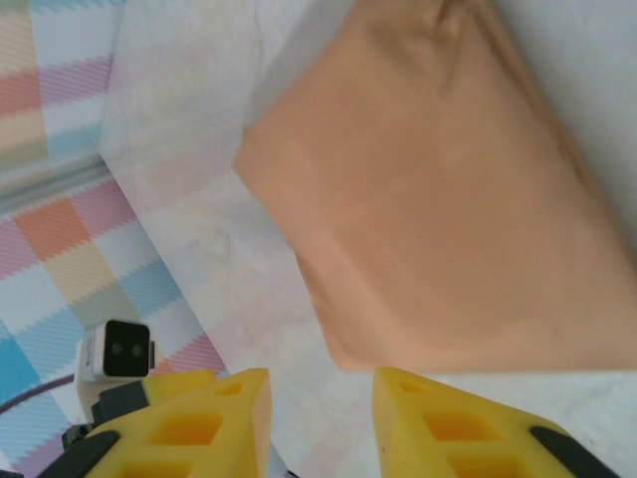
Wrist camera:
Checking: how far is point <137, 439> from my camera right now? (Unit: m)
0.061 m
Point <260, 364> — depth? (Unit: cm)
57.7 cm
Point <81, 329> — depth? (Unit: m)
0.677 m
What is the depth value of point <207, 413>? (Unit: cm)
7.0 cm
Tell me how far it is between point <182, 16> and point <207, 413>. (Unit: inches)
12.6 in
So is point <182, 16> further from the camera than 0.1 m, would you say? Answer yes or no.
yes
